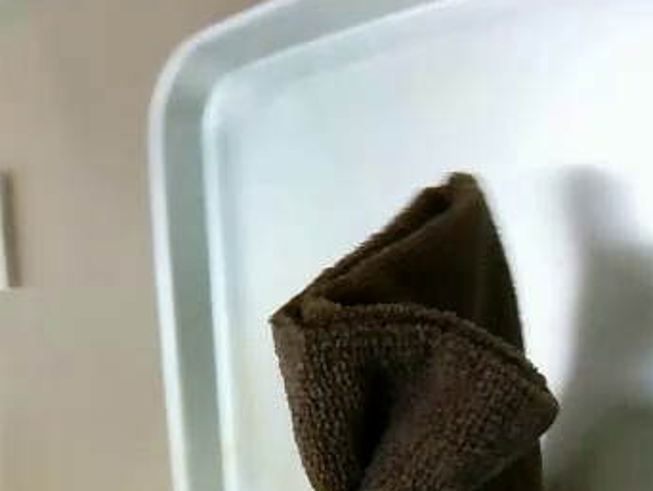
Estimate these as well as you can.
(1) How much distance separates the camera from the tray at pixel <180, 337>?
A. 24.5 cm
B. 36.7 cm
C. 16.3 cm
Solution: B. 36.7 cm
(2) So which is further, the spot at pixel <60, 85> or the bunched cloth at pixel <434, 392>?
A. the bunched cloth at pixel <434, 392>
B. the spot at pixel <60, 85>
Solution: B. the spot at pixel <60, 85>
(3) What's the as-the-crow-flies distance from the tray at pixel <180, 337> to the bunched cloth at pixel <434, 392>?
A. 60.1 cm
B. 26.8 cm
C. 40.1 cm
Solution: B. 26.8 cm
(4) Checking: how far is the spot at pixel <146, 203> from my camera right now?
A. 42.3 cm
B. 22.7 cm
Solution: A. 42.3 cm
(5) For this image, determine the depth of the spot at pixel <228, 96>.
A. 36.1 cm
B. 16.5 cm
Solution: A. 36.1 cm
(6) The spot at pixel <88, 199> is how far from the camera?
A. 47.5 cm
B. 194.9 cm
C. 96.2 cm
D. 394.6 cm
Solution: A. 47.5 cm
